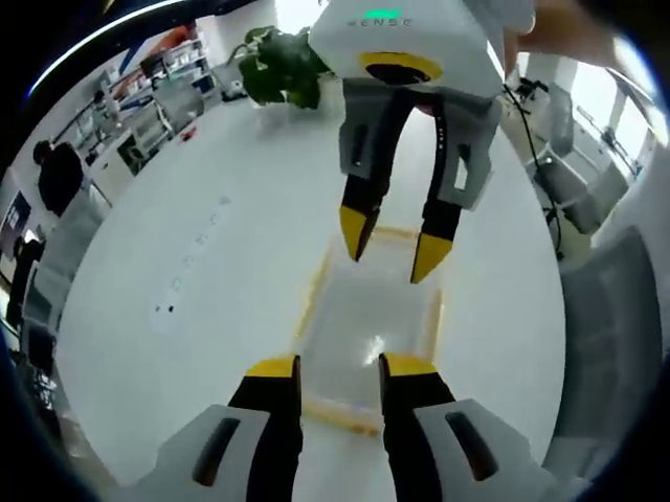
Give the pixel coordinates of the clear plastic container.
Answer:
(369, 324)

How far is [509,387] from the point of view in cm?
16.9

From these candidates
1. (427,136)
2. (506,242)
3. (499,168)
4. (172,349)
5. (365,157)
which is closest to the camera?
(365,157)

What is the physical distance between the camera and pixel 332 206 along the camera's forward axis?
12.85 inches

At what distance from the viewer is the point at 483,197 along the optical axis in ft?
1.060

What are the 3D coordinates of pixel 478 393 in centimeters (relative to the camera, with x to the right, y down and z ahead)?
(15.4, 15.8, 17.4)

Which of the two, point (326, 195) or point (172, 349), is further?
point (326, 195)

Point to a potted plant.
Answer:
(277, 63)

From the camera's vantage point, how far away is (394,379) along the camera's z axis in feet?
0.263

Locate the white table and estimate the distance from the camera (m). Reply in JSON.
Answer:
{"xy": [188, 314], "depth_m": 0.246}

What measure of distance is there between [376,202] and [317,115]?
0.506 m

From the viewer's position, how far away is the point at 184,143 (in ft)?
1.840

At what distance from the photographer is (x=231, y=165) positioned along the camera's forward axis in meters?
0.420

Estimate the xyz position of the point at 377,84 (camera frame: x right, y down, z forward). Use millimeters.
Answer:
(20, -91, 95)

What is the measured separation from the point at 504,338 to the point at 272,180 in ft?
1.424

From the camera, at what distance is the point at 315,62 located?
1.142 feet

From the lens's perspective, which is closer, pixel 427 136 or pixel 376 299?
pixel 376 299

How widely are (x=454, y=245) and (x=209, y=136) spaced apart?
0.724 m

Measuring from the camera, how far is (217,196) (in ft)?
1.209

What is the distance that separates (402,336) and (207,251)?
0.297 metres
